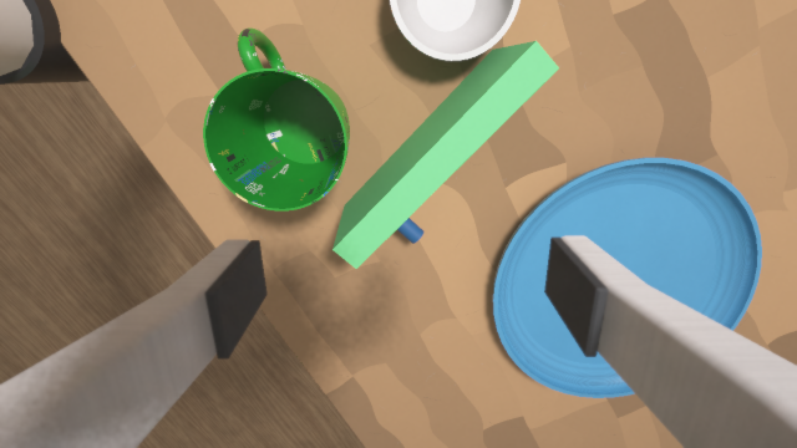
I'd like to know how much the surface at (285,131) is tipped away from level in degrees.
0

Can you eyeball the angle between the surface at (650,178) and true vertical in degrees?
70

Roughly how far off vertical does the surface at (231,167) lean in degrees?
2

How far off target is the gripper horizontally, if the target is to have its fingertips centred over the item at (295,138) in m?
0.068

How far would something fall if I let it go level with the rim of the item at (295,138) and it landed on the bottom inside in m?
0.106

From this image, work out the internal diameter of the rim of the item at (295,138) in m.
0.081

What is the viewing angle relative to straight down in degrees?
20

